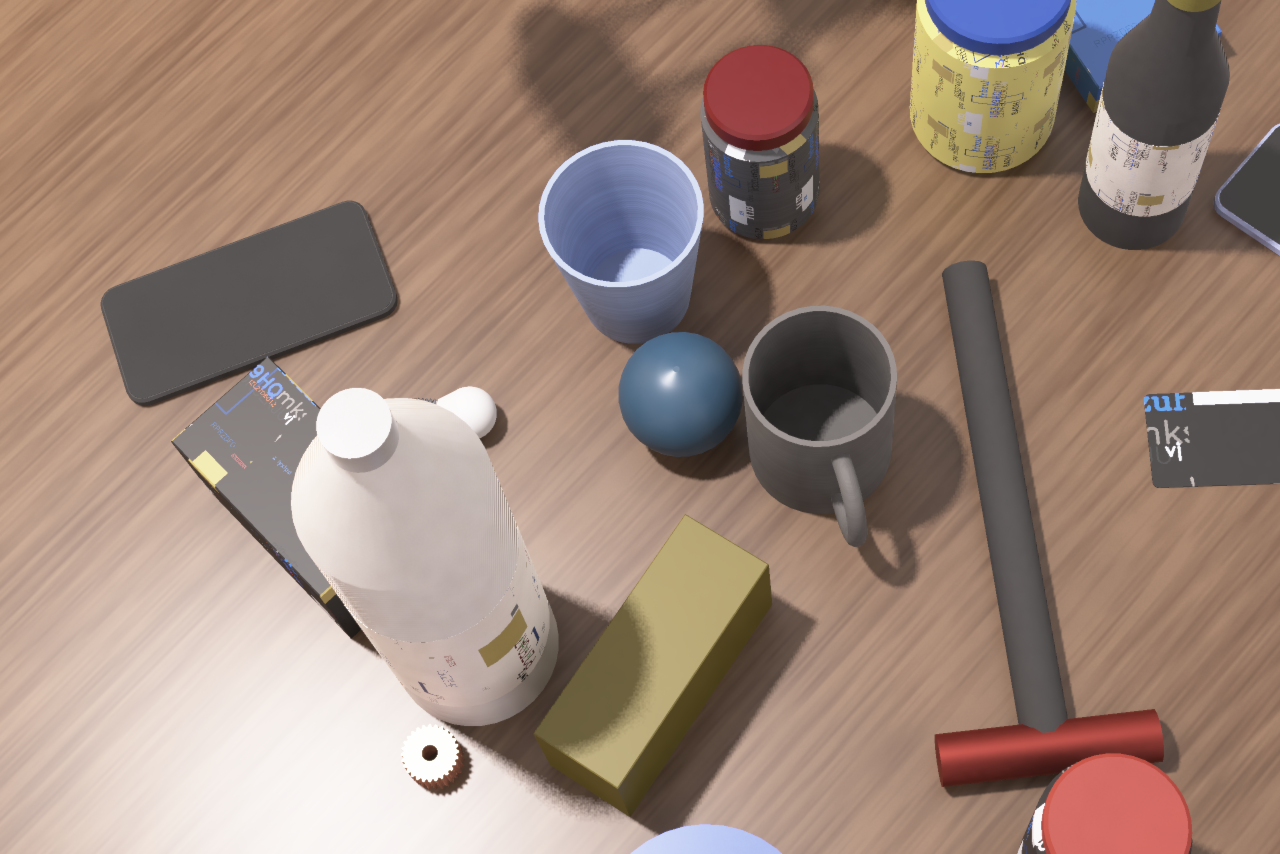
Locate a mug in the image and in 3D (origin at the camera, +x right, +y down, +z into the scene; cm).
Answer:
[821,399], at (9.9, -1.5, 114.5)

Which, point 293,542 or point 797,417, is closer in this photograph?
point 293,542

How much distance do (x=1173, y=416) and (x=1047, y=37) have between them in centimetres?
21.5

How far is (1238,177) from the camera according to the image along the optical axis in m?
1.170

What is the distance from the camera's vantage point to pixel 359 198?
122.1 centimetres

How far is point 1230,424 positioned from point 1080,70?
0.222 metres

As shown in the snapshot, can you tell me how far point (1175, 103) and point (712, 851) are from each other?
43.3cm

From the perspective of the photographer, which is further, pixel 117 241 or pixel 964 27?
pixel 117 241

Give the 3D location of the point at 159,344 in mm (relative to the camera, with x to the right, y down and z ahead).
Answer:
(-272, -47, 1187)

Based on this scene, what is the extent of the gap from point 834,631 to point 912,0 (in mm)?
391

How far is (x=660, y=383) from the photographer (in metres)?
1.090

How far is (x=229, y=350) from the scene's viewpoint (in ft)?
3.876

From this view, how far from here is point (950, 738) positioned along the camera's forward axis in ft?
3.439

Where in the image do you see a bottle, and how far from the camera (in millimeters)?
[426, 555], 873 millimeters

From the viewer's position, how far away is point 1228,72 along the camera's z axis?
104.4 cm

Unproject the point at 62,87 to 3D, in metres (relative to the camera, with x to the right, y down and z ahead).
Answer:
(-0.349, -0.205, 1.267)

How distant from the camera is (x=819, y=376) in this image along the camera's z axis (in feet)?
3.734

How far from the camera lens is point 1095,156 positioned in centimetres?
111.4

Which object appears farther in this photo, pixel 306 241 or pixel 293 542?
pixel 306 241
